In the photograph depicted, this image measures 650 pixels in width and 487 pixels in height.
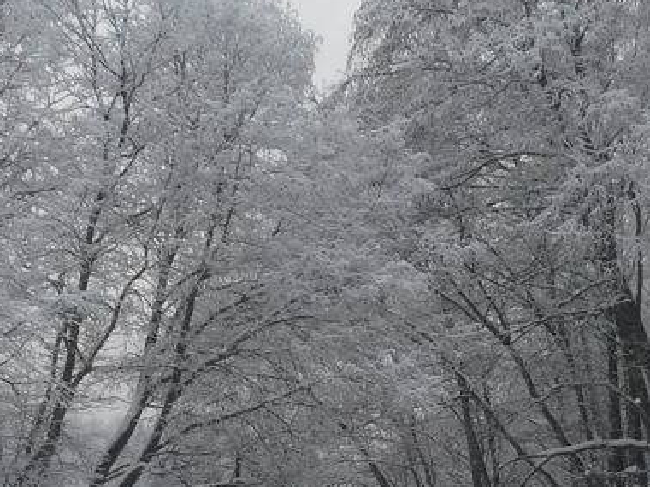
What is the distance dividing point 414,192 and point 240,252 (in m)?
2.32

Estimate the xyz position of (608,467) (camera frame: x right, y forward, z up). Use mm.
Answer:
(4057, 17402, -3209)

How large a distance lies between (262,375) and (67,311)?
2.24 meters

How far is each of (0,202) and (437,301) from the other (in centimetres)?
551

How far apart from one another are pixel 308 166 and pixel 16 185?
9.47 ft

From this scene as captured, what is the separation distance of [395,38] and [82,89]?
16.0 ft

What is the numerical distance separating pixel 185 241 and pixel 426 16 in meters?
5.76

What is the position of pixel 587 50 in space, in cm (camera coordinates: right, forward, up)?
(325, 1518, 238)

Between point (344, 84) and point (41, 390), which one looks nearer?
point (41, 390)

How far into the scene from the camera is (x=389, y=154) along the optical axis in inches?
557

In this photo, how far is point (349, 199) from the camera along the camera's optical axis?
12.8m

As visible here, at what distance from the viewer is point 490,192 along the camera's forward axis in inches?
657

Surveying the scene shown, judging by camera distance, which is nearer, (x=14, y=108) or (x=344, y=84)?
(x=14, y=108)

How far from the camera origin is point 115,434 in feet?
40.1

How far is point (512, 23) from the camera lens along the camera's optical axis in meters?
15.2

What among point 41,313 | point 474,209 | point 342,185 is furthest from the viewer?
point 474,209

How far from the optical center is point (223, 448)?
41.8 feet

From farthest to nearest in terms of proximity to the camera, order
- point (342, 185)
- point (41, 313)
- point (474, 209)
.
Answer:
point (474, 209) → point (342, 185) → point (41, 313)

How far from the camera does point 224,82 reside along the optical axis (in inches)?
502

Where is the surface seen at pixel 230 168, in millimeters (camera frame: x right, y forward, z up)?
(-893, 11891, 712)

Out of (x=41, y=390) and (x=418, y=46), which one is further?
(x=418, y=46)

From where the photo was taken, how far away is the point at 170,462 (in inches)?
487

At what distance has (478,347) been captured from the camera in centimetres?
1623
